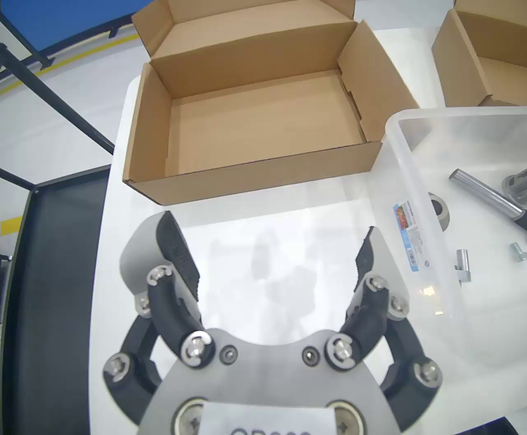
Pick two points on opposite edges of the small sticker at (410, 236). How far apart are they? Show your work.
Physical size ≈ 5.3 cm
Edge pixels: (401, 203), (419, 266)
Size in the image = √((419 − 401)² + (266 − 203)²) = 66 px
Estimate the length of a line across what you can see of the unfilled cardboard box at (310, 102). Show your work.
Physical size ≈ 31.5 cm
Edge pixels: (136, 102), (415, 102)
Size in the image = 415 − 136 = 279 px
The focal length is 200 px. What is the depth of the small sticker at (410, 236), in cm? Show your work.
Distance from the camera = focal length × physical size ÷ size in the image = 200 × 5.3 ÷ 66 = 16.1 cm
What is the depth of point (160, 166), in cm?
25.5
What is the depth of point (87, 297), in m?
0.420
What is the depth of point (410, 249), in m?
0.161
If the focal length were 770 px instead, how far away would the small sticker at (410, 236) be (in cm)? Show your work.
Distance from the camera = focal length × physical size ÷ size in the image = 770 × 5.3 ÷ 66 = 61.8 cm
